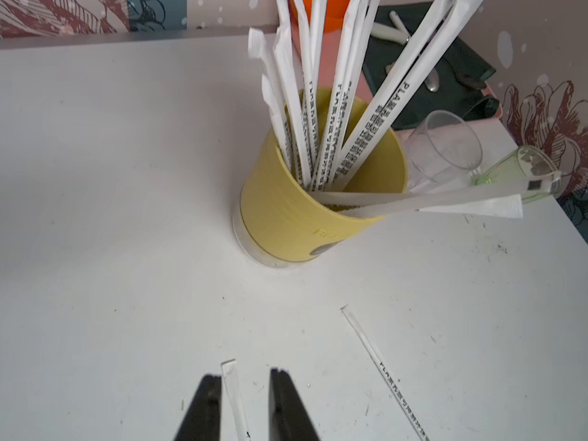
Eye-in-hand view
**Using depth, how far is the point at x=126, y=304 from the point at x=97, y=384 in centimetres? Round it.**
Roughly 7 cm

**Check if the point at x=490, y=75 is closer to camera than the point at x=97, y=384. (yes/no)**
No

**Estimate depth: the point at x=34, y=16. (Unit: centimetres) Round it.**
Roughly 35 cm

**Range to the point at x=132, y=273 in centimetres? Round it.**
Roughly 30 cm

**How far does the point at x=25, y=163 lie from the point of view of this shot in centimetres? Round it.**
Roughly 29 cm

